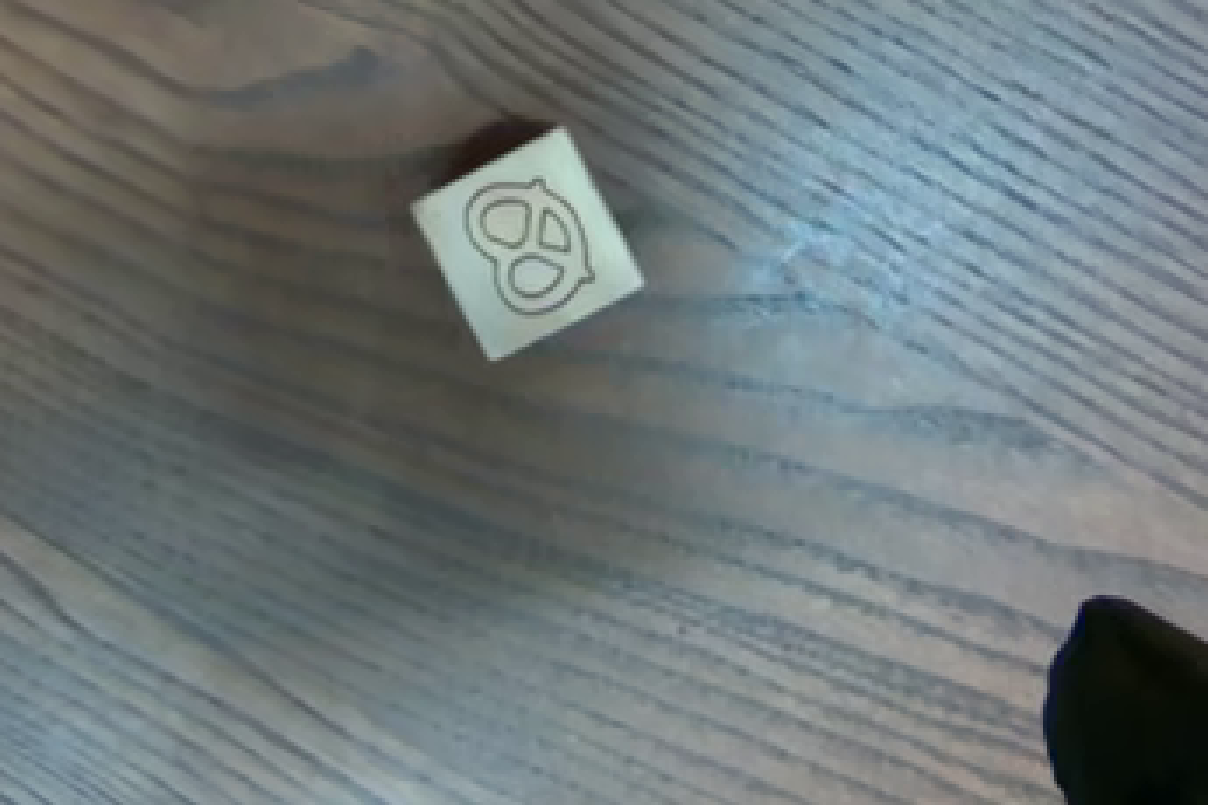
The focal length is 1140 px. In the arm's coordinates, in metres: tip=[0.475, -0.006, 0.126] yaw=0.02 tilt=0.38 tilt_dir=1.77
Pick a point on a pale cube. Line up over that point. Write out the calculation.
Pale cube: at (530, 250)
Going straight down, the gripper lands at: (487, 377)
Gap right in the image: about 0.009 m
Gap up in the image: about 0.028 m
Image right, in the arm's axes = (cos(yaw), sin(yaw)) = (cos(0.02), sin(0.02)) = (1.000, 0.020)
Image up, in the arm's axes = (-sin(yaw), cos(yaw)) = (-0.020, 1.000)
Move = gap right * image right + gap up * image up = 0.009 * (1.000, 0.020) + 0.028 * (-0.020, 1.000) = (0.008, 0.028) m
New position = tip + move = (0.475, -0.006) + (0.008, 0.028) = (0.483, 0.022) m
Distance to move = sqrt(0.008^2 + 0.028^2) = 0.029 m
Already lined up (within 0.02 m)? 0.029 >= 0.02, so no
